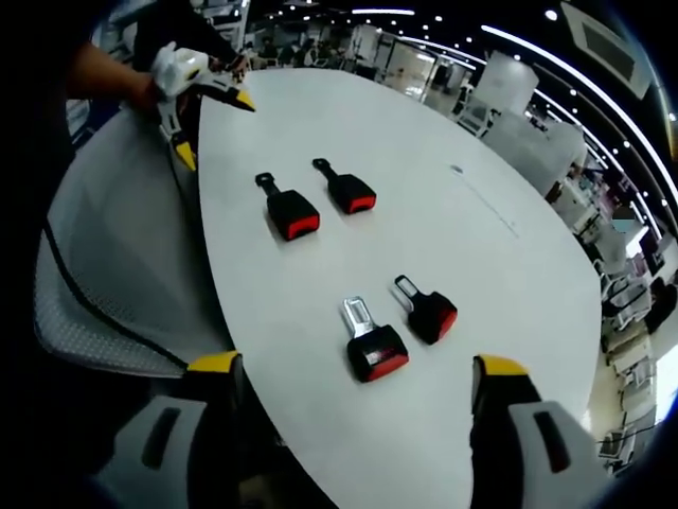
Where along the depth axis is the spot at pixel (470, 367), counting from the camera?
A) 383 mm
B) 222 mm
B)
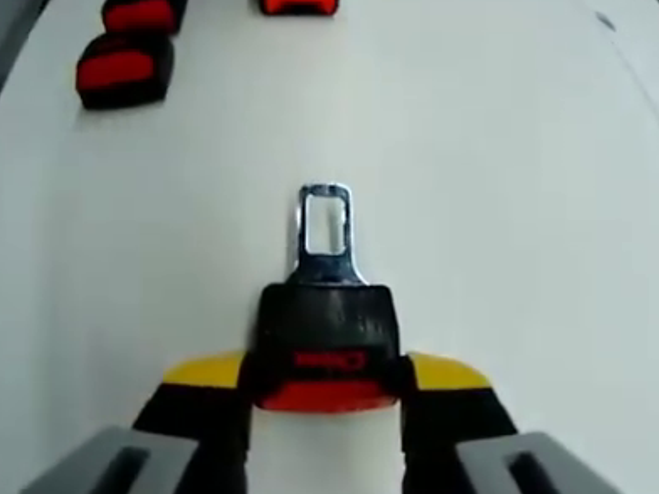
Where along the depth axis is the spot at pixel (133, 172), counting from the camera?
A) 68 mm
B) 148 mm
B)
